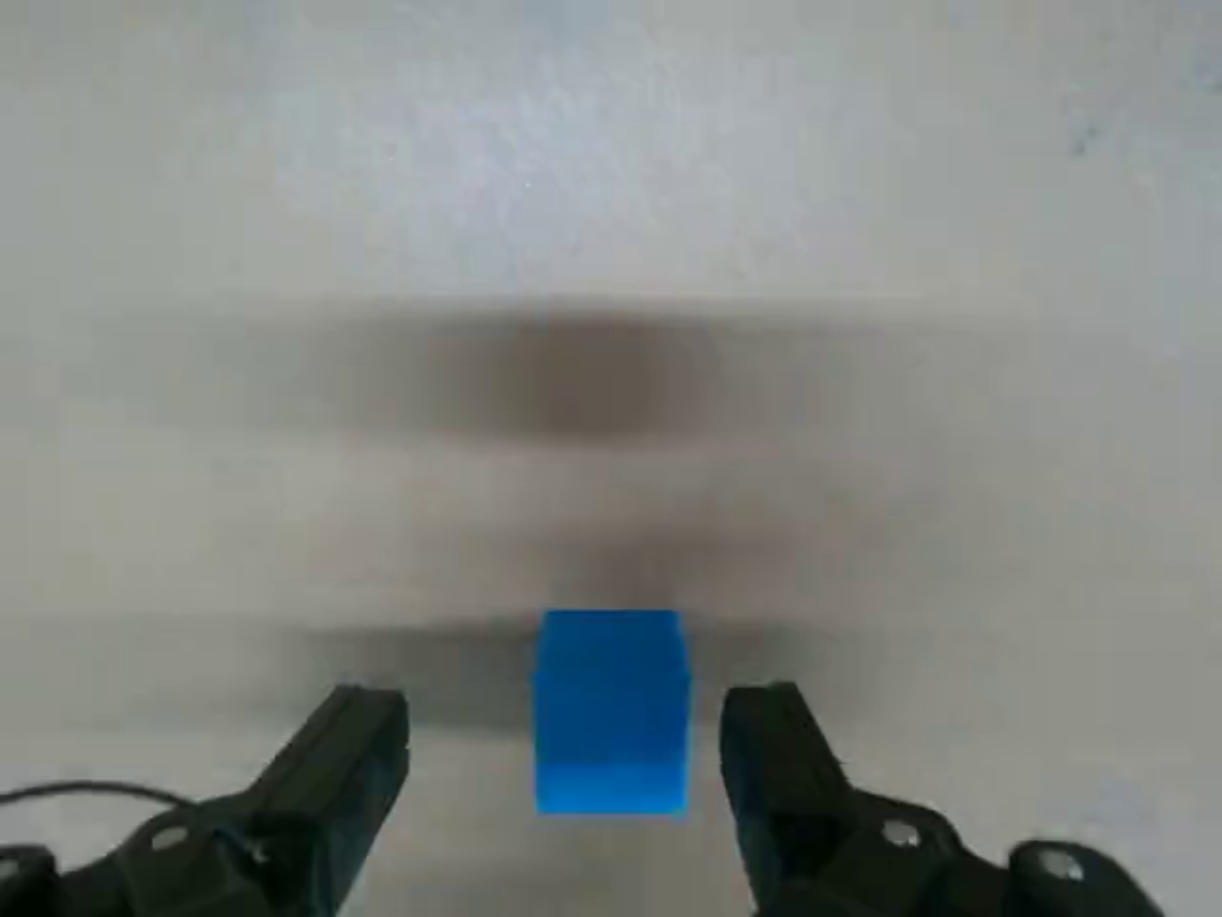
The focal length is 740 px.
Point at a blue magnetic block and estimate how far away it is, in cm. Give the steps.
Position in the image: (611, 711)
Endpoints: (611, 610), (611, 814)
Apparent size = 814 - 610 = 204 px
Actual size ≈ 4.8 cm
Distance = focal length * actual size / apparent size = 740 * 4.8 / 204 = 17.4 cm
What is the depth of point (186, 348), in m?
0.18
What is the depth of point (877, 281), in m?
0.18
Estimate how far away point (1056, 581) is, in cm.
19.8
